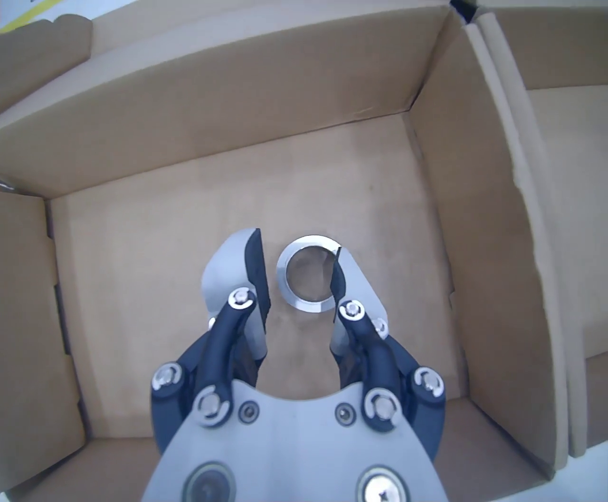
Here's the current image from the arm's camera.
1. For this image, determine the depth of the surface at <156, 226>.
16.8 cm
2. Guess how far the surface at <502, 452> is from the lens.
10.2 cm
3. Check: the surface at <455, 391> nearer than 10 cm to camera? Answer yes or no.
no
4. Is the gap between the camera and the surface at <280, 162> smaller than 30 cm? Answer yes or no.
yes
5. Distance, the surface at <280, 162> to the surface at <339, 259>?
9.0 cm
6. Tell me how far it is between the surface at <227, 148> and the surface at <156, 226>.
7.9 cm
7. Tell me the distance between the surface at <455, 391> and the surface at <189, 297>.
19.7 cm
